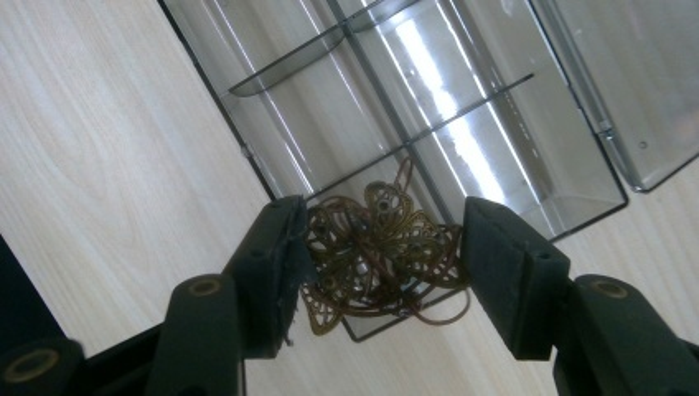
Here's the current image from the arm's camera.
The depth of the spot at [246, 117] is 0.186 meters.
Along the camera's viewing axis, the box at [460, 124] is 0.182 meters out.
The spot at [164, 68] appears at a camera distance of 0.184 meters.
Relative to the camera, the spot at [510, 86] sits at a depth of 0.177 meters.
